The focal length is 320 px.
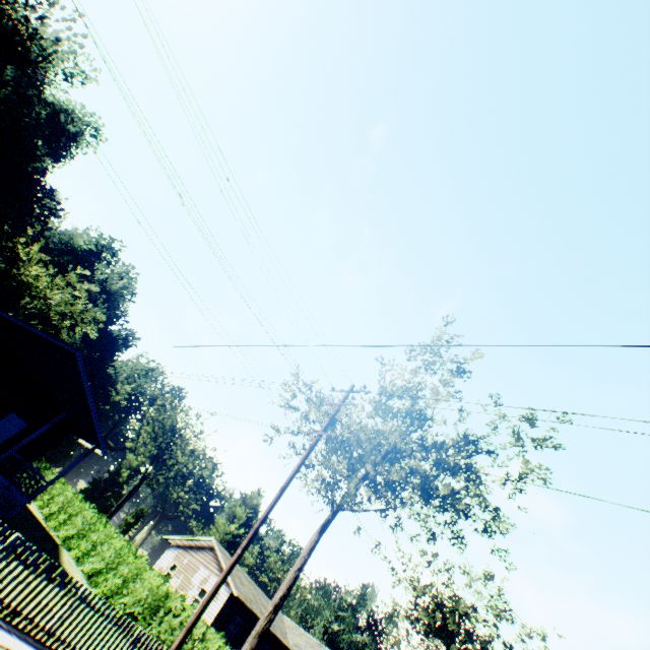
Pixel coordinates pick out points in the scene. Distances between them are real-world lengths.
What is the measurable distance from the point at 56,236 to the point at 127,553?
76606 mm

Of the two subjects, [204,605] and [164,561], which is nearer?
[204,605]

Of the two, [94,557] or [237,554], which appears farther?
[94,557]

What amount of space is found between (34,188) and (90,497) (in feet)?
205

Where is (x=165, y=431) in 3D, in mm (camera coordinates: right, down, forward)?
(-29285, 19430, 59500)

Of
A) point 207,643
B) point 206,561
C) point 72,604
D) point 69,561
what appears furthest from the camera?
point 206,561

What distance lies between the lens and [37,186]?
4625cm

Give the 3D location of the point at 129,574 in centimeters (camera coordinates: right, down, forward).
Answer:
(-1073, 1369, 1784)

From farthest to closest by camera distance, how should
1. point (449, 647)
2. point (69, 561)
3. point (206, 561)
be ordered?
point (449, 647) > point (206, 561) > point (69, 561)

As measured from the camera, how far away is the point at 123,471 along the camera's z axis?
248 ft

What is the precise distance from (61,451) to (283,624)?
66443 mm

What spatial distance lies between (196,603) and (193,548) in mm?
31774

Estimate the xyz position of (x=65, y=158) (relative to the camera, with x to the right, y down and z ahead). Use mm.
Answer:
(-46359, -29666, 58062)

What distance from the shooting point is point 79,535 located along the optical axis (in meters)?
22.1

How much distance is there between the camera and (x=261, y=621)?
1592cm

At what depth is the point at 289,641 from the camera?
31.3 m

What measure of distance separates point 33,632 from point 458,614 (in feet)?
139

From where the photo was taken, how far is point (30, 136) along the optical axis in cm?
3816

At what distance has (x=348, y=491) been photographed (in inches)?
747

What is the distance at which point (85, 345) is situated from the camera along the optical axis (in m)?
60.4

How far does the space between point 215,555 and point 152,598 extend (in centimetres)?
1631

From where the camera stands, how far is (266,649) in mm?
29250
